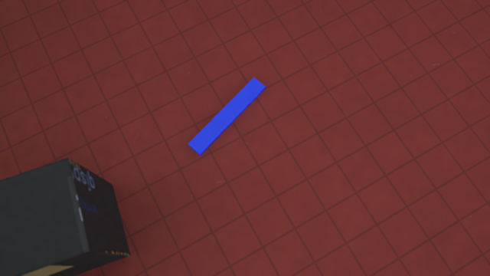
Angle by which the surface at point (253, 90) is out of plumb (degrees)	90
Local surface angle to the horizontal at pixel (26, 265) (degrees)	0
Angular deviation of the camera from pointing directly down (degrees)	18
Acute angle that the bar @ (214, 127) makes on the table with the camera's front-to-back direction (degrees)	43
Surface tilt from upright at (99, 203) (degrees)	0
